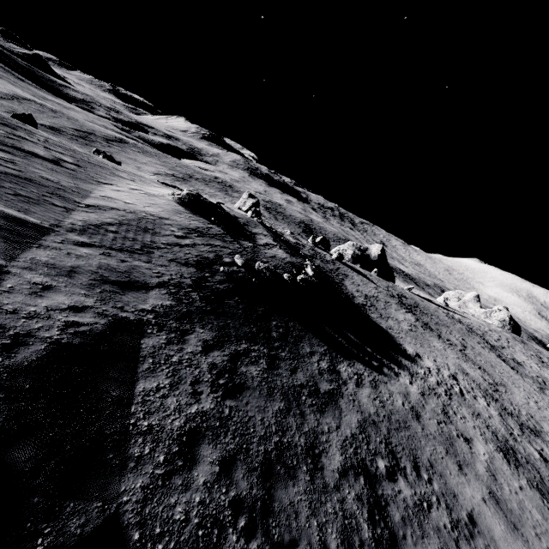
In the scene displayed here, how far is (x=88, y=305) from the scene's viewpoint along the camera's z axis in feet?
27.0

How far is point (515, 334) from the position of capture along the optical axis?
73188 millimetres

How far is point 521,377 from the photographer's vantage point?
1289 inches

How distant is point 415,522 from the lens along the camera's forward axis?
326 inches

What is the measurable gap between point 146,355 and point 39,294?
3.24m

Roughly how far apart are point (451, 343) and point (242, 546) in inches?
1319

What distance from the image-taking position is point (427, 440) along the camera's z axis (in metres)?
12.6

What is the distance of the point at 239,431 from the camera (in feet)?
24.6

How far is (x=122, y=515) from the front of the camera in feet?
14.9

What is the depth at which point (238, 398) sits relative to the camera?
28.0ft

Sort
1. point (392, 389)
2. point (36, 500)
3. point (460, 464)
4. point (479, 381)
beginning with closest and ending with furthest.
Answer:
point (36, 500) → point (460, 464) → point (392, 389) → point (479, 381)

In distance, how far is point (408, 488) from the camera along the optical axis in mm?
9430

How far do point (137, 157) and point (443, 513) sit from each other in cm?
7591

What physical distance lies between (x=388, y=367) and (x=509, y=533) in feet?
28.0

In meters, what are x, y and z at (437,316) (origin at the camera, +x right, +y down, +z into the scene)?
(25.26, 6.43, 42.44)

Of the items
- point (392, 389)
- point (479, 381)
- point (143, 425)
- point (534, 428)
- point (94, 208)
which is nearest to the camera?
point (143, 425)

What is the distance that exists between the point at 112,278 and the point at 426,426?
51.9 ft

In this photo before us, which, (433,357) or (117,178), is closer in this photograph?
(117,178)

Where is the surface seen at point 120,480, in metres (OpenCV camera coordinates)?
(-2.78, 3.72, 4.95)

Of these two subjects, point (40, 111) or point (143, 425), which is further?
point (40, 111)

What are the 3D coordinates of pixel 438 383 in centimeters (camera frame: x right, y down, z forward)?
(1151, 766, 1923)

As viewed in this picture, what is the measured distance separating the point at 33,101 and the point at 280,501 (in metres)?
89.1

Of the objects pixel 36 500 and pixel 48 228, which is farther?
pixel 48 228
